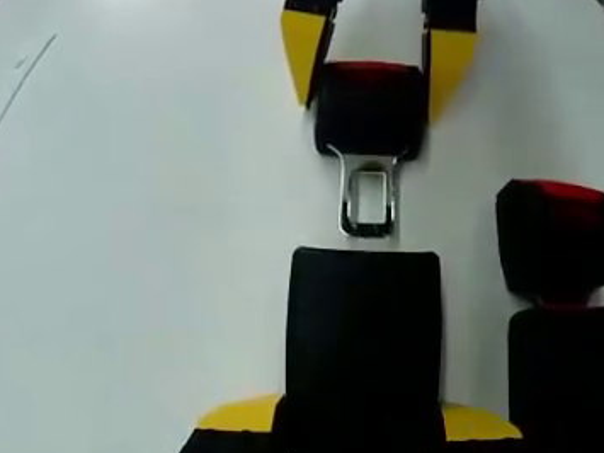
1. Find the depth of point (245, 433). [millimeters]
84
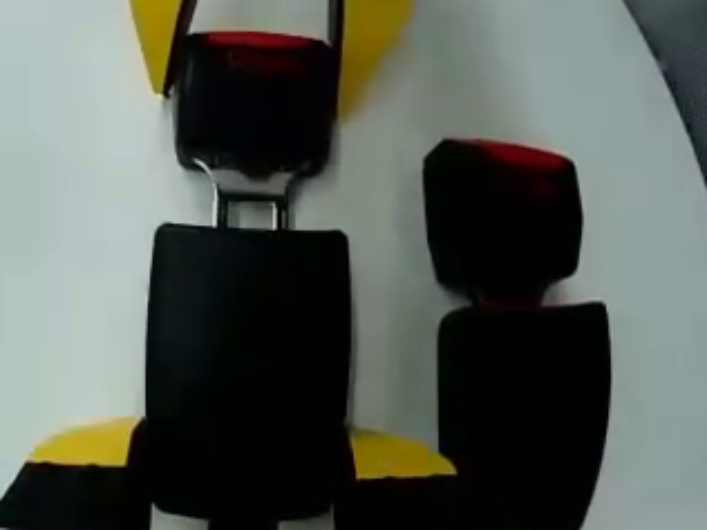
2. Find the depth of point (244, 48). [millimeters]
138
